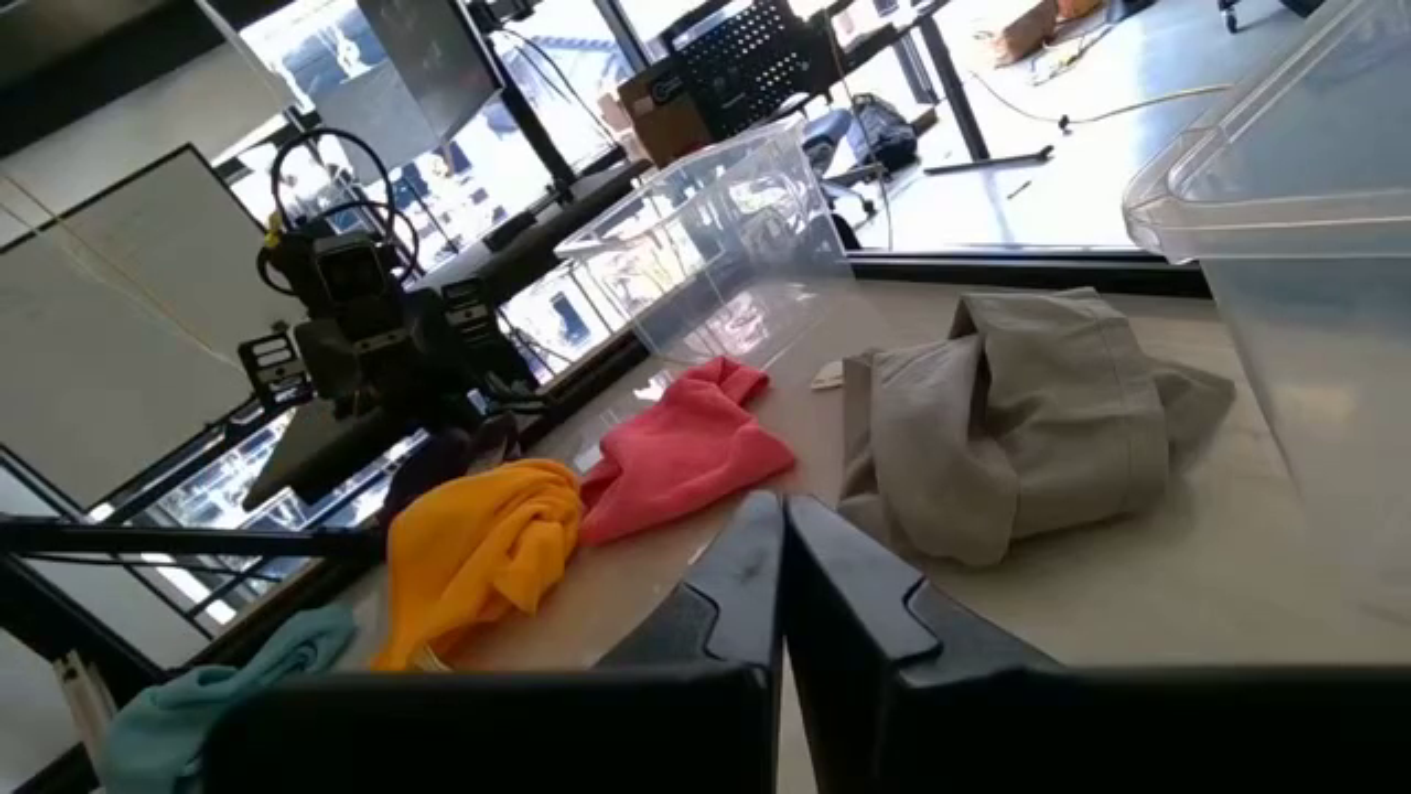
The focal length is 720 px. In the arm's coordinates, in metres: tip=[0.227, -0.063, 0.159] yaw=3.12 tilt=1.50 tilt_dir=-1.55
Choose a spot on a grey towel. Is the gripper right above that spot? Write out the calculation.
Grey towel: at (1021, 428)
Where the gripper would land: below the image
Offset right in the image ~ 0.065 m
Offset up in the image ~ 0.186 m
Image right, in the arm's axes = (cos(yaw), sin(yaw)) = (cos(3.12), sin(3.12)) = (-1.000, 0.022)
Image up, in the arm's axes = (-sin(yaw), cos(yaw)) = (-0.022, -1.000)
Move = offset right * image right + offset up * image up = 0.065 * (-1.000, 0.022) + 0.186 * (-0.022, -1.000) = (-0.069, -0.185) m
Goal = tip + move = (0.227, -0.063) + (-0.069, -0.185) = (0.158, -0.248) m
Length of the move = sqrt((-0.069)**2 + (-0.185)**2) = 0.197 m
Lined up (within 0.02 m)? 0.197 >= 0.02, so no
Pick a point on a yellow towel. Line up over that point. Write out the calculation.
Yellow towel: at (481, 539)
Where the gripper would land: below the image
Offset right in the image ~ -0.264 m
Offset up in the image ~ 0.310 m
Image right, in the arm's axes = (cos(yaw), sin(yaw)) = (cos(3.12), sin(3.12)) = (-1.000, 0.022)
Image up, in the arm's axes = (-sin(yaw), cos(yaw)) = (-0.022, -1.000)
Move = offset right * image right + offset up * image up = -0.264 * (-1.000, 0.022) + 0.310 * (-0.022, -1.000) = (0.257, -0.316) m
Goal = tip + move = (0.227, -0.063) + (0.257, -0.316) = (0.484, -0.379) m
Length of the move = sqrt(0.257**2 + (-0.316)**2) = 0.407 m
Lined up before the move (within 0.02 m)? 0.407 >= 0.02, so no
